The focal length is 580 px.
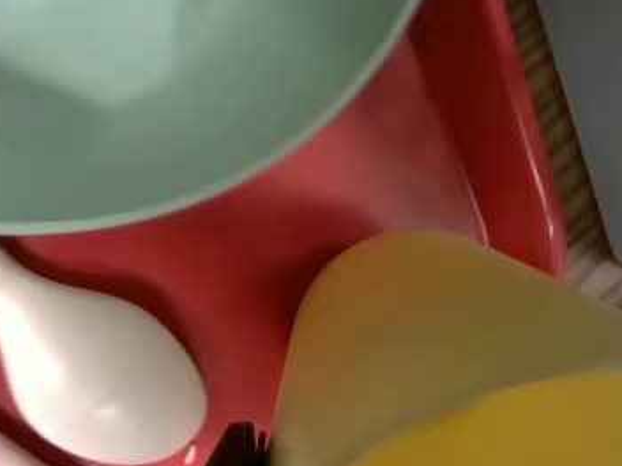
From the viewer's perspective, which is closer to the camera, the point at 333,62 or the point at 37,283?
the point at 333,62

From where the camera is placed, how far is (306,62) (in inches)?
3.46

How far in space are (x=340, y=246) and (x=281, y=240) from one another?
16mm

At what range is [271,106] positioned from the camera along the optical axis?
86 mm

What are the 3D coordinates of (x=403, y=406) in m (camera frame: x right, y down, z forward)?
(0.011, 0.020, 0.066)

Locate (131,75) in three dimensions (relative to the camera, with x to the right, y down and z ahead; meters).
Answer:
(-0.033, -0.029, 0.105)

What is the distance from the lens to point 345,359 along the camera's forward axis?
8.6cm

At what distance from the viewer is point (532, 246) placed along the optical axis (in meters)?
0.159

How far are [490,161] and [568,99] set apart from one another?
4.0 centimetres

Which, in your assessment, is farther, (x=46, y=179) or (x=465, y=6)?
(x=465, y=6)

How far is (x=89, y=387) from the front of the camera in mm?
119

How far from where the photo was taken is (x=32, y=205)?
0.071 meters

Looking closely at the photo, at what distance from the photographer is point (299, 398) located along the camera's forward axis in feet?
0.279

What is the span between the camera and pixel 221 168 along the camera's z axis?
78mm

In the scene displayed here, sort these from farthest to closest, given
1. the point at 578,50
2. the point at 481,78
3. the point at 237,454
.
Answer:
the point at 578,50
the point at 481,78
the point at 237,454

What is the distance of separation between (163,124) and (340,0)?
3.4 cm

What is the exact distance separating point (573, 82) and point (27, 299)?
152mm

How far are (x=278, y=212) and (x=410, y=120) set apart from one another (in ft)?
0.136

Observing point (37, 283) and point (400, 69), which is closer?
point (37, 283)

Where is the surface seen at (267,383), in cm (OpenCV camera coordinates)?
(-1.1, 3.9, 14.5)

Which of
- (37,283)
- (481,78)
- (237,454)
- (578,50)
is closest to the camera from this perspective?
(237,454)

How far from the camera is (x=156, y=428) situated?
130mm
